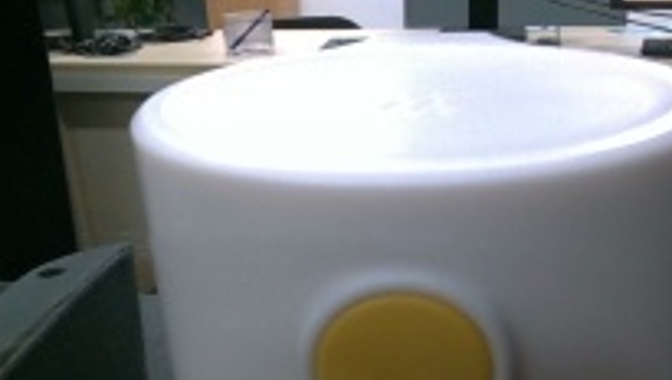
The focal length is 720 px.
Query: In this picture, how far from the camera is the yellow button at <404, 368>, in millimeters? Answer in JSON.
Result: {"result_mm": 54}
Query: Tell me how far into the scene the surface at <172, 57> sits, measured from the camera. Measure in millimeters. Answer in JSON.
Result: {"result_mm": 1713}
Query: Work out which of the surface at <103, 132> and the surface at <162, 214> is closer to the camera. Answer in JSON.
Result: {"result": "surface at <162, 214>"}
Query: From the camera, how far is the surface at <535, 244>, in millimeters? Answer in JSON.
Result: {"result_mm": 51}
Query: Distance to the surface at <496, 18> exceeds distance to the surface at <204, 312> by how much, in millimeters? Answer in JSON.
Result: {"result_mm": 1726}
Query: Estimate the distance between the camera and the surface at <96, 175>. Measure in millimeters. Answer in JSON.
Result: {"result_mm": 1771}
